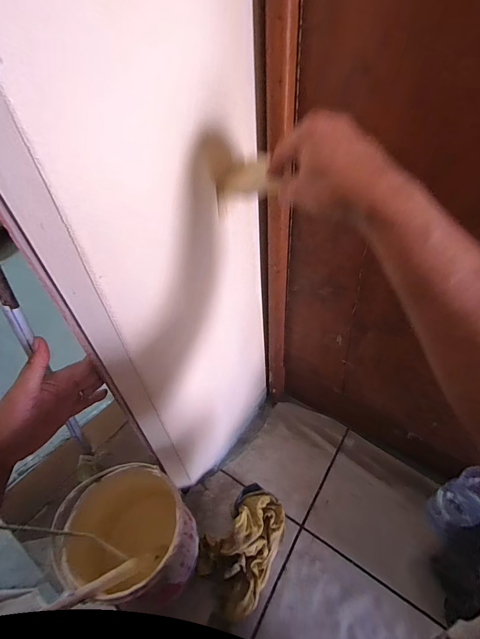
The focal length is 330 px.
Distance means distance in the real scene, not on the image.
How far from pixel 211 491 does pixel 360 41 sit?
0.76 metres

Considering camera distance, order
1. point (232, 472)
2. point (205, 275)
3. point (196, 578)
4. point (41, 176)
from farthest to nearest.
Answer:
point (232, 472), point (196, 578), point (205, 275), point (41, 176)

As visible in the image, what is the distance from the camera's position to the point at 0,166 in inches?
8.73

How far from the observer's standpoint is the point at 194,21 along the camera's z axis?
0.28 m

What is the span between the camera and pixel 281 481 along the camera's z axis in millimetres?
709

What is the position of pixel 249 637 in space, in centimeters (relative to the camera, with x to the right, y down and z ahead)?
(1.6, 51.4, 52.8)

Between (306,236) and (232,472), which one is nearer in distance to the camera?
(306,236)

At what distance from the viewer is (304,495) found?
68.3 cm

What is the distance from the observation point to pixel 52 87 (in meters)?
0.21

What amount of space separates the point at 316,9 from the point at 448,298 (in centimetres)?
31.5

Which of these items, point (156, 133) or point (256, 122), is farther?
point (256, 122)

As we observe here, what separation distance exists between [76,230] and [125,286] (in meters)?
0.08

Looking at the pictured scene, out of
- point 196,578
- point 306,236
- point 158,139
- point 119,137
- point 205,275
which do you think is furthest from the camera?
point 196,578

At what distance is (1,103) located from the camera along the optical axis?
196mm

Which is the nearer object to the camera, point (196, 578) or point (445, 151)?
point (445, 151)

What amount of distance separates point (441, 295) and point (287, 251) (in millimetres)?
330

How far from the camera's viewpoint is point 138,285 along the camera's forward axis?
0.34 metres

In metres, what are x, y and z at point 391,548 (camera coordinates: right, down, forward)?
(0.279, 0.422, 0.601)

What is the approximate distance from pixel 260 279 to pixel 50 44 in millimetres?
424

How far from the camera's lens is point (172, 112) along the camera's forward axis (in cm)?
29.5

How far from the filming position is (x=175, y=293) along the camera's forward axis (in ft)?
1.32

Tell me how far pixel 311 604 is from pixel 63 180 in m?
0.72

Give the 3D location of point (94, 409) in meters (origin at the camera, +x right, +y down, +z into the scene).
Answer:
(-0.393, 0.245, 0.884)
